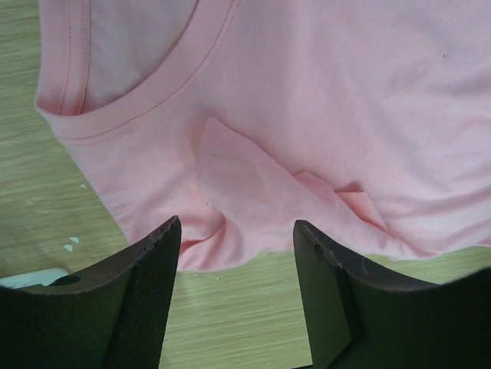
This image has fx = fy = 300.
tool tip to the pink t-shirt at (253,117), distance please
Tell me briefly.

About 7.3 cm from the pink t-shirt.

